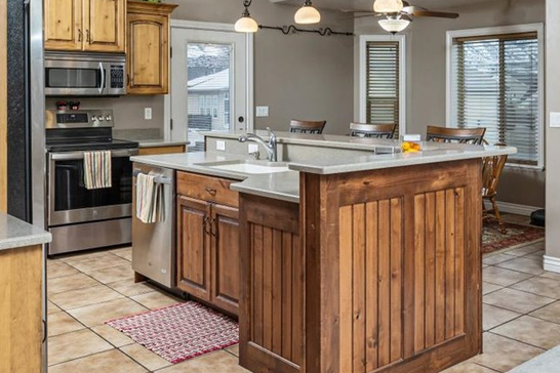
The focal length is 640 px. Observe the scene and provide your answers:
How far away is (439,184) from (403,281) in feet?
1.61

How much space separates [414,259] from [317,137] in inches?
72.4

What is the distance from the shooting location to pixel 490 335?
353cm

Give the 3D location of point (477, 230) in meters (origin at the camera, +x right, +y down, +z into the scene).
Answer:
(1.01, 0.23, 3.18)

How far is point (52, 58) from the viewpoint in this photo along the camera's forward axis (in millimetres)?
5691

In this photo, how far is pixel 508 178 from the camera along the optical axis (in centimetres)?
730

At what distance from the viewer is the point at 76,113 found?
6044 millimetres

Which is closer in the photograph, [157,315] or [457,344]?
[457,344]

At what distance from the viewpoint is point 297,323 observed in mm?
2841

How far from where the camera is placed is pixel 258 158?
4665 mm

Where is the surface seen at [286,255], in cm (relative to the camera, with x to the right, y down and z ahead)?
(4, 30, 285)

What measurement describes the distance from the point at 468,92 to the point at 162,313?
4.90 metres

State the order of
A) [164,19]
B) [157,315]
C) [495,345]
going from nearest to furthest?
1. [495,345]
2. [157,315]
3. [164,19]

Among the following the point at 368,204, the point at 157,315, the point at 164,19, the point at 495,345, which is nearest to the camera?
the point at 368,204

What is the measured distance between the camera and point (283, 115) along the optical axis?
26.0ft

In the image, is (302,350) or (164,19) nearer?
(302,350)

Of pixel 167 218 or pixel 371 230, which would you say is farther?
pixel 167 218

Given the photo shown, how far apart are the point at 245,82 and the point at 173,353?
14.8 feet

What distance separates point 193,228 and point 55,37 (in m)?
2.57

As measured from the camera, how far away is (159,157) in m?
4.72

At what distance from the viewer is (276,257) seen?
2912 mm

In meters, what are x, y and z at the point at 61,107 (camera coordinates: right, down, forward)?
(-1.93, -0.72, 5.99)

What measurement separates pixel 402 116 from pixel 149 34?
3.44m
